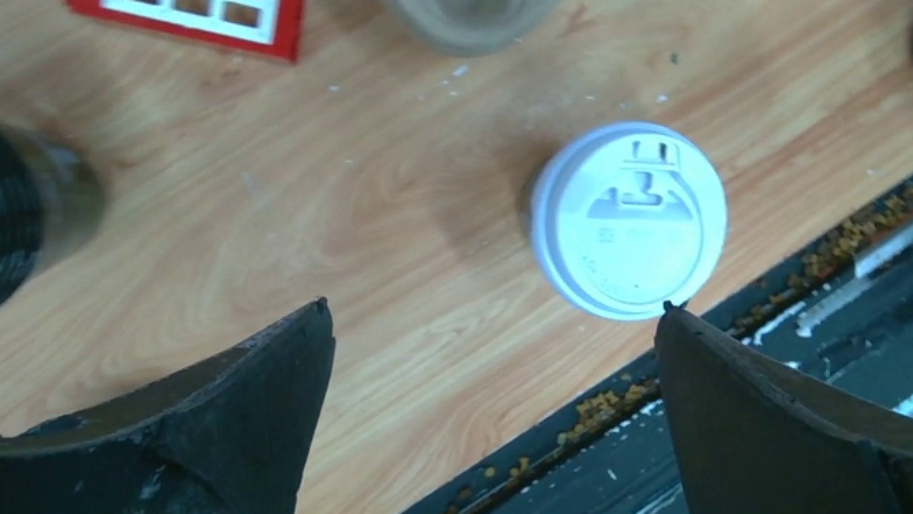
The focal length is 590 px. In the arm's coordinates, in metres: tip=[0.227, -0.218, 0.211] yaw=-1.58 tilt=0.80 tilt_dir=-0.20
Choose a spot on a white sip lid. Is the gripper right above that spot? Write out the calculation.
White sip lid: pixel (627, 205)
Going straight down, the gripper lands at: (429, 238)
Offset right in the image ~ 0.077 m
Offset up in the image ~ 0.025 m
Image right, in the arm's axes = (cos(yaw), sin(yaw)) = (cos(-1.58), sin(-1.58)) = (-0.009, -1.000)
Image up, in the arm's axes = (-sin(yaw), cos(yaw)) = (1.000, -0.009)
Move = offset right * image right + offset up * image up = 0.077 * (-0.009, -1.000) + 0.025 * (1.000, -0.009) = (0.024, -0.077) m
Target = tip + move = (0.227, -0.218) + (0.024, -0.077) = (0.251, -0.295) m
Length of the move = sqrt(0.024**2 + (-0.077)**2) = 0.081 m
Lined up (within 0.02 m)? 0.081 >= 0.02, so no
